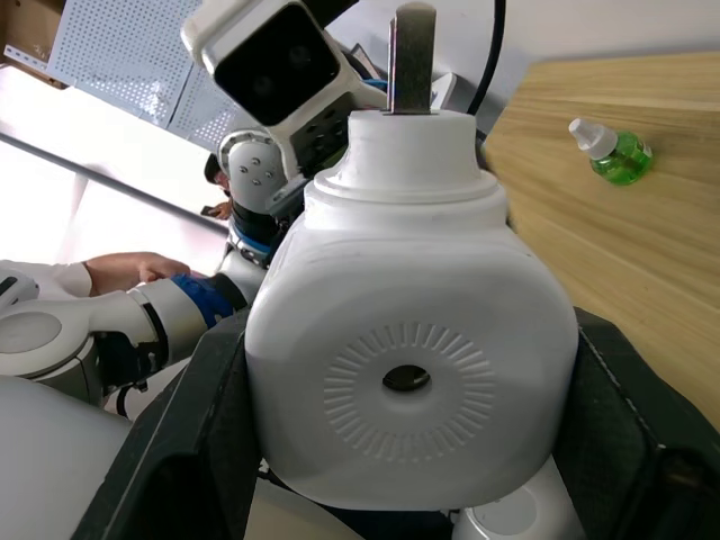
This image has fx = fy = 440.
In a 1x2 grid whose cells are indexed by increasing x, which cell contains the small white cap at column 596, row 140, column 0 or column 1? Column 1
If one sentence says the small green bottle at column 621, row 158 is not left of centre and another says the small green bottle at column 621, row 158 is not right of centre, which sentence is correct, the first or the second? The first
